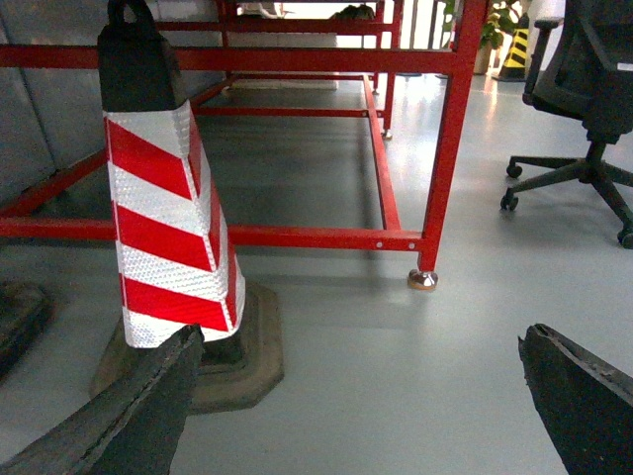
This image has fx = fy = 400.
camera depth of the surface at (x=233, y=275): 32.1 inches.
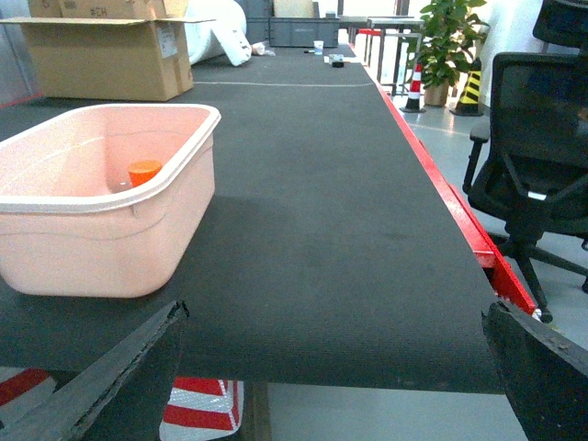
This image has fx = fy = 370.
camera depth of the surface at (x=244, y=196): 26.1 inches.
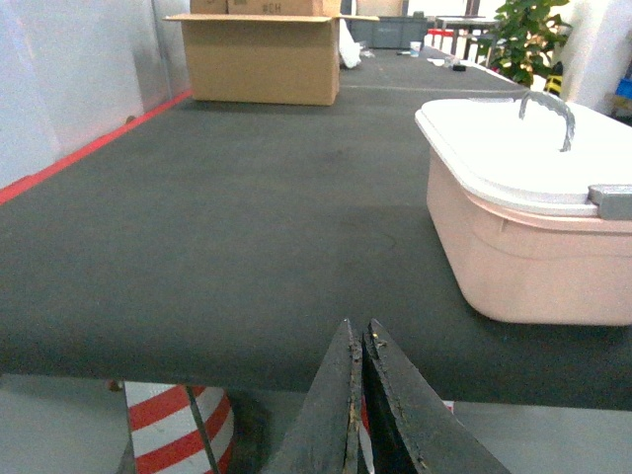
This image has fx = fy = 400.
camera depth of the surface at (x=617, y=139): 16.9 inches.
